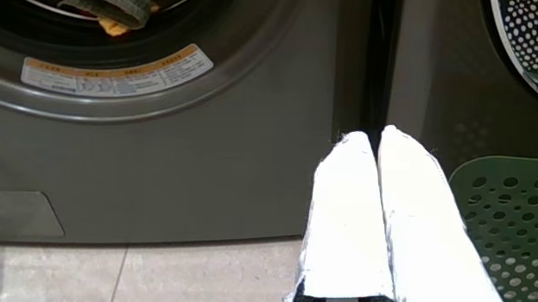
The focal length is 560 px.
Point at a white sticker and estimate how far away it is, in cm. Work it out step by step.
Pixel: (160, 75)
Opposite edges: (23, 81), (213, 66)
Apparent size = sqrt((213 - 23)^2 + (81 - 66)^2) = 191 px
True size: about 24.6 cm
Distance = focal length * true size / apparent size = 560 * 24.6 / 191 = 72.1 cm
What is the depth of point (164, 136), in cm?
75.7
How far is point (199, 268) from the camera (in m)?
0.917
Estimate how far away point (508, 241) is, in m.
0.756
